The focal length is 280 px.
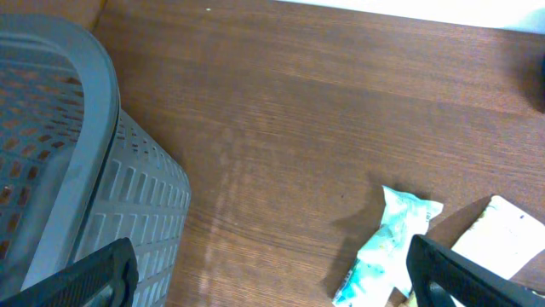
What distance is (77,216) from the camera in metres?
0.146

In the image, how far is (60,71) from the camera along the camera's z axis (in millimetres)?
222

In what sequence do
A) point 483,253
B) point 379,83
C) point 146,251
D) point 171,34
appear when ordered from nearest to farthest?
point 146,251
point 483,253
point 379,83
point 171,34

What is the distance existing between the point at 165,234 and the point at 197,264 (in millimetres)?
99

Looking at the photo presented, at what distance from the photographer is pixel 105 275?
79 millimetres

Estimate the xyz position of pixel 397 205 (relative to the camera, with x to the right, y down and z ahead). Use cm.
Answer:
(17.2, 7.1, 38.6)

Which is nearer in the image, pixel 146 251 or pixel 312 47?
pixel 146 251

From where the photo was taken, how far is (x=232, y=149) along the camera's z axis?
0.440m

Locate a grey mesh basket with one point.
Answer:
[77,153]

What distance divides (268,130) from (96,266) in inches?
14.87

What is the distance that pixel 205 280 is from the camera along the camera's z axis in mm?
392

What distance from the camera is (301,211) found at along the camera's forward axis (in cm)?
40.6

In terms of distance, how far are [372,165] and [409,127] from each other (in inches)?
3.37

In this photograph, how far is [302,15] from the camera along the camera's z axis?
49.4cm

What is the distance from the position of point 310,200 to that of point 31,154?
0.401 meters

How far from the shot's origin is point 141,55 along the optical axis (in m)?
0.503

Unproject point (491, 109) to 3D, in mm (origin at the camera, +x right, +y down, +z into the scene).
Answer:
(336, -69, 423)

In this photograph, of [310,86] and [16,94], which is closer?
[16,94]
